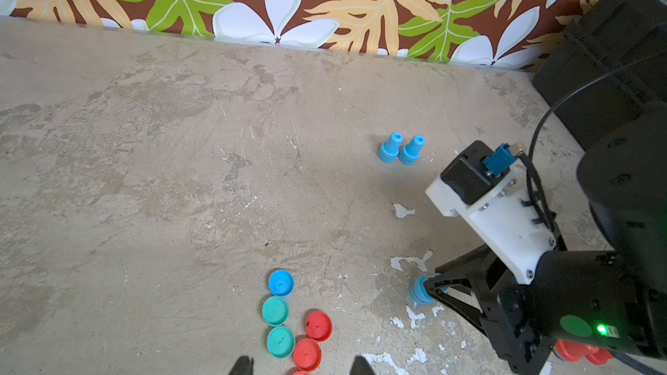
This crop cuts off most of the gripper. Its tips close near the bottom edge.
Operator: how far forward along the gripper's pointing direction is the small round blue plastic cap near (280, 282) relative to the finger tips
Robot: 170 millimetres.
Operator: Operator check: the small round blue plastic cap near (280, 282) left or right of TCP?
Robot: Left.
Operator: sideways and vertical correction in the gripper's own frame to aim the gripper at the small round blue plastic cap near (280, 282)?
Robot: Left: 24 millimetres, then down: 106 millimetres.
